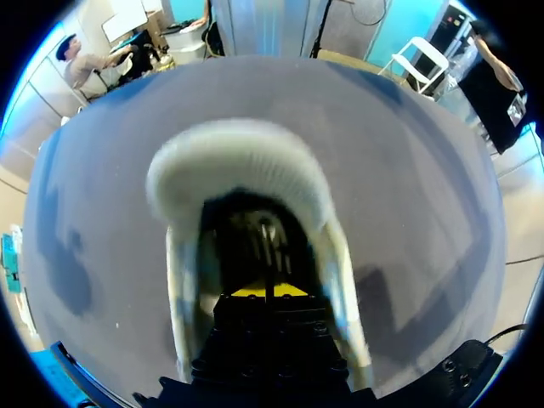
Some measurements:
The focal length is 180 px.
Q1. Next, the distance between the surface at (116, 192) and the surface at (401, 246).
[a] 5.9 inches
[b] 2.7 inches
[c] 12.7 inches
A1. c

Q2. which is nearer, the surface at (178, 82) or the surface at (401, 246)
[a] the surface at (178, 82)
[b] the surface at (401, 246)
A2. b

Q3. Give me the depth of the surface at (360, 220).
[a] 3.0 inches
[b] 24.4 inches
[c] 12.1 inches
[d] 6.0 inches
A3. d

Q4. Guess how far the surface at (337, 97) is from the lens.
[a] 20.1 inches
[b] 4.6 inches
[c] 12.3 inches
[d] 7.5 inches
A4. d

Q5. Any idea how far the surface at (360, 220) is from the surface at (376, 80)?
[a] 10.3 inches
[b] 6.1 inches
[c] 3.6 inches
[d] 2.1 inches
A5. a

Q6. What's the camera depth reading for the surface at (376, 80)?
[a] 8.4 inches
[b] 86.7 inches
[c] 18.2 inches
[d] 39.7 inches
A6. a

Q7. What is the true 3D distance from the surface at (183, 83) to the surface at (337, 97)?
[a] 8.6 inches
[b] 4.6 inches
[c] 30.2 inches
[d] 16.1 inches
A7. a

